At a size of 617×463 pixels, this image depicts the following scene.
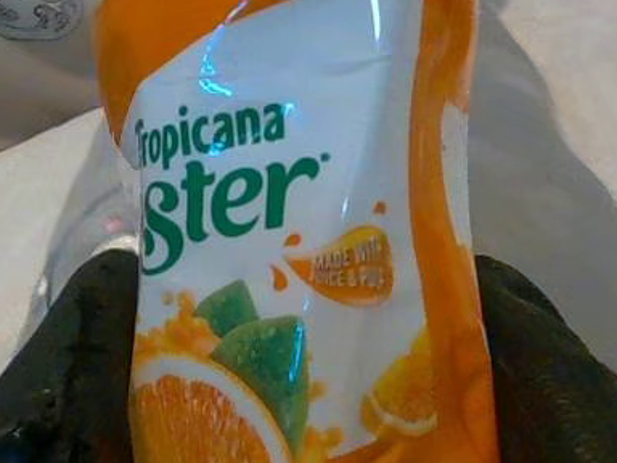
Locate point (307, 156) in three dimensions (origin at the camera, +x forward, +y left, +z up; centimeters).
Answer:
(7.2, 0.0, 0.8)

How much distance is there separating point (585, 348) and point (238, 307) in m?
0.038

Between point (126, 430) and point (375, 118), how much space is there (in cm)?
4.3

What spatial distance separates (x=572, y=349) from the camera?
7.4 cm

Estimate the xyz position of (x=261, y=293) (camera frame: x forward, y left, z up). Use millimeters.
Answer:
(69, 5, -7)

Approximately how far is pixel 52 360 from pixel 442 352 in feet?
0.136

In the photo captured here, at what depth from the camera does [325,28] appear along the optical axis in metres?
0.073

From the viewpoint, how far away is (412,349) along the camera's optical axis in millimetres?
69

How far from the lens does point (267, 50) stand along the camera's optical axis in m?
0.074

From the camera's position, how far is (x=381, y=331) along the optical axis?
6.8 centimetres

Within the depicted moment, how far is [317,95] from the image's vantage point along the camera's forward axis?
0.237 feet

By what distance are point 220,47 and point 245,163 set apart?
0.014 metres

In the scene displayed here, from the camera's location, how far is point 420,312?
70 millimetres

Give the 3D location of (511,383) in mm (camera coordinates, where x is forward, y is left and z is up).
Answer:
(73, -22, -16)

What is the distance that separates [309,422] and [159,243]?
26mm

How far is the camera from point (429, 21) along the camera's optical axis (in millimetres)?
76

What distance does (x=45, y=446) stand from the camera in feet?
0.196

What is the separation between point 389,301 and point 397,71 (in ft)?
0.083
